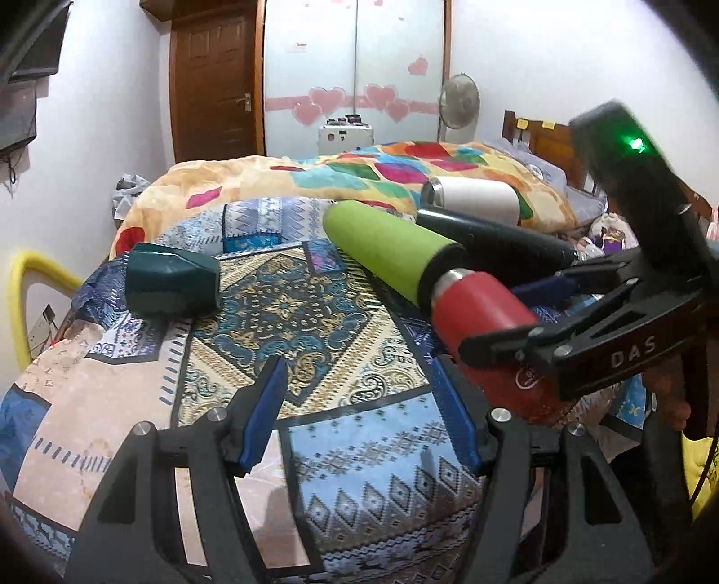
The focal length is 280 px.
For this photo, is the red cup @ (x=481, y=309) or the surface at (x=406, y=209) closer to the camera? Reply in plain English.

That would be the red cup @ (x=481, y=309).

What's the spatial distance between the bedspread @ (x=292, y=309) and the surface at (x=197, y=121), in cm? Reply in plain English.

Roughly 270.3 centimetres.

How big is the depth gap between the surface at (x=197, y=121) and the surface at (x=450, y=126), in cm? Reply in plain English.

About 28.9 centimetres.

